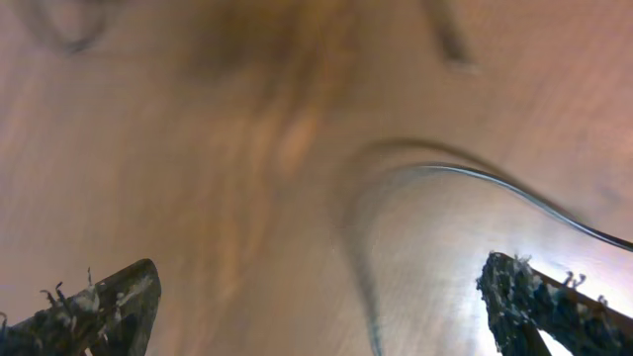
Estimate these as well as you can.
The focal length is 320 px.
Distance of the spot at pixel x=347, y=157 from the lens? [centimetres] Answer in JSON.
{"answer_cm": 21.7}
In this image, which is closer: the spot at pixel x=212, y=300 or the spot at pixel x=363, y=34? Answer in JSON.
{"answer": "spot at pixel x=363, y=34"}
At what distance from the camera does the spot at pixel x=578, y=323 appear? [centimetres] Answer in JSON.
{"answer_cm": 6.1}
